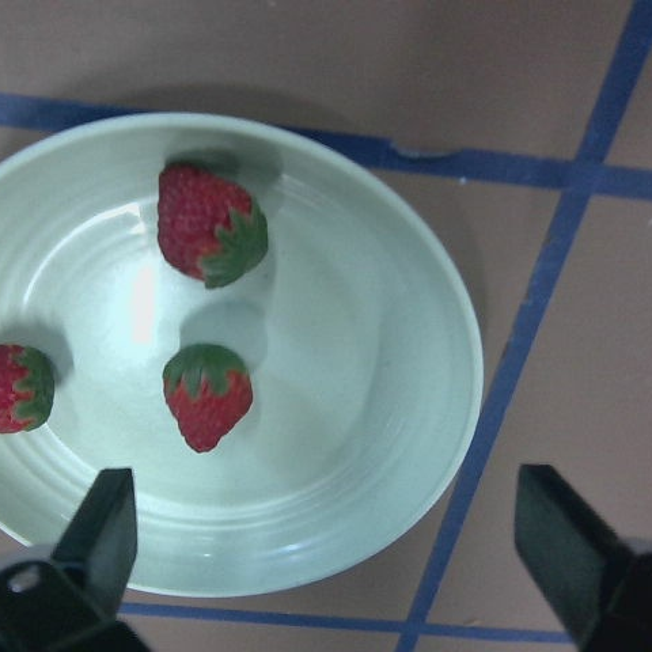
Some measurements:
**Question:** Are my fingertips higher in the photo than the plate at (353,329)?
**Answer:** No.

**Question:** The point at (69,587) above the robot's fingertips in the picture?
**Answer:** No.

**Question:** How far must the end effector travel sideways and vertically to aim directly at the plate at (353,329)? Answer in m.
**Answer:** 0.013 m to the right and 0.023 m up.

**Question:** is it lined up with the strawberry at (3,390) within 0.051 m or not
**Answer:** No.

